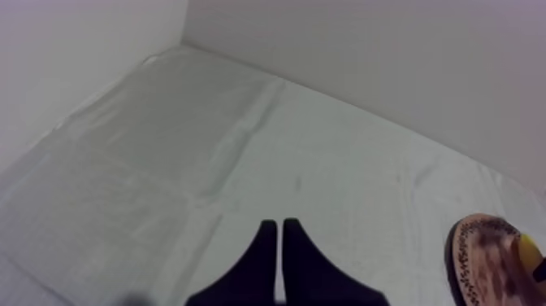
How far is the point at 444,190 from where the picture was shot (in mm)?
475

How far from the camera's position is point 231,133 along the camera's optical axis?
1.483 feet

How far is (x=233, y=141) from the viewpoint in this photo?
1.442 ft

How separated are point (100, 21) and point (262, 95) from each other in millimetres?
306

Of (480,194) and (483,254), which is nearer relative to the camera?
(483,254)

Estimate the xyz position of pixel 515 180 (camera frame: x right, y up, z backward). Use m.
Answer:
(0.569, -0.058, -0.573)

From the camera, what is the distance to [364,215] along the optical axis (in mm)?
388

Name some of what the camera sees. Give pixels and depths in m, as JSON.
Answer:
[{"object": "banana", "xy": [533, 255], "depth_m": 0.336}]

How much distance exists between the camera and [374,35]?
529 mm

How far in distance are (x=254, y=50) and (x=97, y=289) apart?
0.515 meters

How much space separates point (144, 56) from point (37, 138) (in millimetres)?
267

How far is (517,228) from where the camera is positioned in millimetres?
446

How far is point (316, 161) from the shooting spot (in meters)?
0.448

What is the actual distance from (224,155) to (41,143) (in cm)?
26.6

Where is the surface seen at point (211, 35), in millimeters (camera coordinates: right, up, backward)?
(-128, 252, -617)

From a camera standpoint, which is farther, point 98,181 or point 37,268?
point 98,181

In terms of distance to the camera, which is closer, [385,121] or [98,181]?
[98,181]

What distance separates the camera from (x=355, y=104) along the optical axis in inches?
23.96
